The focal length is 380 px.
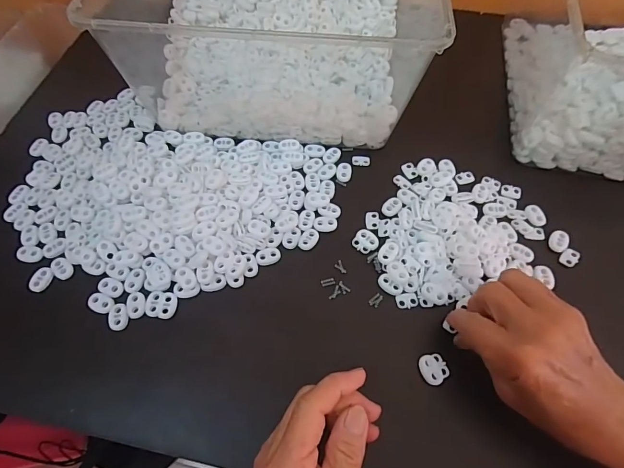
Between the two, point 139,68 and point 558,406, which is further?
point 139,68

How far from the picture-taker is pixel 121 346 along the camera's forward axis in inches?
12.01

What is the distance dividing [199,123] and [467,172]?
288mm

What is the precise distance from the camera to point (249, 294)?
33.7 cm

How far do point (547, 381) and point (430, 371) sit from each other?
0.287ft

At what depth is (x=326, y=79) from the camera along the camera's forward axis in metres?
0.43

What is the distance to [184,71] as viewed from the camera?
426mm

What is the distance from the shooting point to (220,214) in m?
0.35

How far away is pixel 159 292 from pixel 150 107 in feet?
0.73

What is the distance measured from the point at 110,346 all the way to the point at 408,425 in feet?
1.03

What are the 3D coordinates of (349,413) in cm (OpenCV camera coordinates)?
(2.3, 11.5, 24.5)

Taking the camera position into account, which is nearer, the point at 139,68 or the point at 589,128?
the point at 589,128

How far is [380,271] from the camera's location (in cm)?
34.2

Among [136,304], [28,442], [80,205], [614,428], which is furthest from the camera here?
[28,442]

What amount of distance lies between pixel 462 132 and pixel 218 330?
1.080 ft

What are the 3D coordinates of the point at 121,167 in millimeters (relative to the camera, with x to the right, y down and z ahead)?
(-191, -66, 365)

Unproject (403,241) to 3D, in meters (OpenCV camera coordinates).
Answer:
(0.084, 0.007, 0.352)

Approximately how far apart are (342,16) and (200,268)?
1.120 feet

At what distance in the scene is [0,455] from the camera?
712 millimetres

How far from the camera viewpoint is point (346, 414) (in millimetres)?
245

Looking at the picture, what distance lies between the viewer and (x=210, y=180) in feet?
1.16

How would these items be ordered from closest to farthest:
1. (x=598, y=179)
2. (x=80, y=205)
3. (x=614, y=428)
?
1. (x=614, y=428)
2. (x=80, y=205)
3. (x=598, y=179)

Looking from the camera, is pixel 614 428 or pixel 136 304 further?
pixel 136 304
